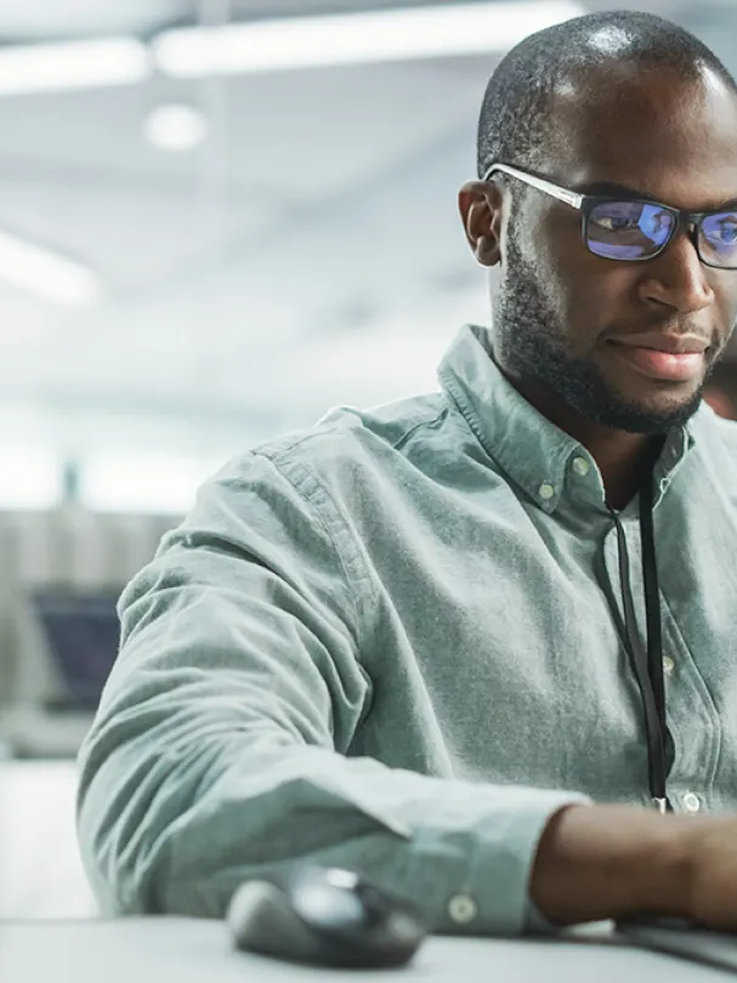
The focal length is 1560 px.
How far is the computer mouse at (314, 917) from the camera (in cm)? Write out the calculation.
Endpoints: (228, 905), (427, 934)
Physical size ≈ 9.4 cm
Apparent size = sqrt((427 - 228)^2 + (934 - 905)^2) = 201 px
Distance = focal length * physical size / apparent size = 1560 * 9.4 / 201 = 73.0 cm
